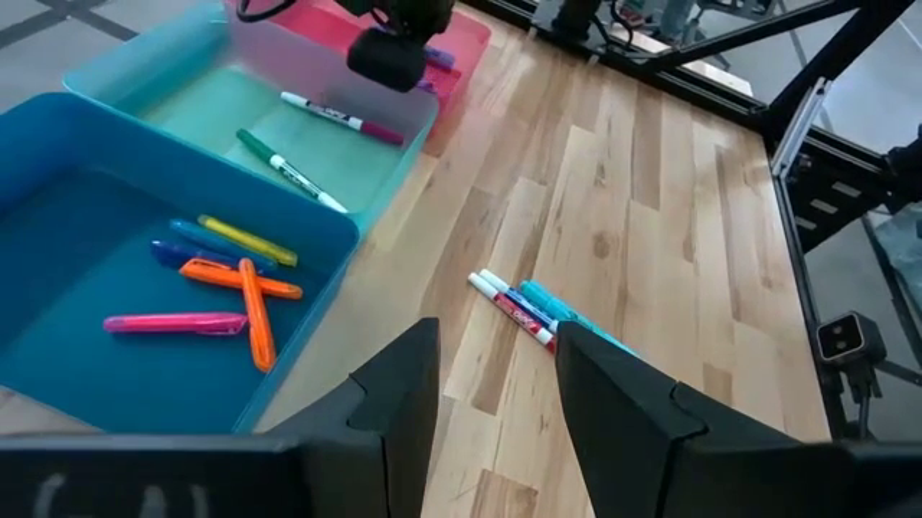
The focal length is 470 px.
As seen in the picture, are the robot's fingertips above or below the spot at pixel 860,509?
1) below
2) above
2) above
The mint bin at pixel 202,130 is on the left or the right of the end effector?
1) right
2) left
2) left
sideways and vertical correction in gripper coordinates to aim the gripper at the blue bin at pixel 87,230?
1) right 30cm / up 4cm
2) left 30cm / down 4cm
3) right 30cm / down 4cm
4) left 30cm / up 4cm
2) left 30cm / down 4cm
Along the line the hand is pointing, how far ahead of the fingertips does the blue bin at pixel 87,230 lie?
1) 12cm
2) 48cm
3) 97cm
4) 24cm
4) 24cm
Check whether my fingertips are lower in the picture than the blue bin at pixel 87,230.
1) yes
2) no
1) yes
